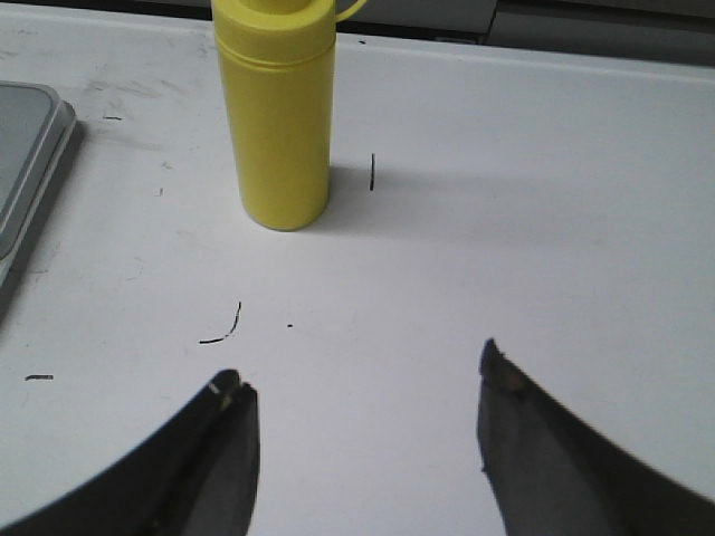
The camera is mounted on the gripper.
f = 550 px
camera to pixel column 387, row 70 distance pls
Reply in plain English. Pixel column 387, row 70 lies at roughly 49.7 cm from the camera.
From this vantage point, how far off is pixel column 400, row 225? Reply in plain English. The distance between the lens and pixel column 400, row 225 is 40.5 cm.
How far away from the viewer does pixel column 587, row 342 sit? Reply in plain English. From the viewpoint of this photo, pixel column 587, row 342 is 36.5 cm away.
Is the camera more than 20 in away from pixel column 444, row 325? No.
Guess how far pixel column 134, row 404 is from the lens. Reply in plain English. From the viewpoint of this photo, pixel column 134, row 404 is 32.0 cm away.
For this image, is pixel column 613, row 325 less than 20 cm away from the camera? No.
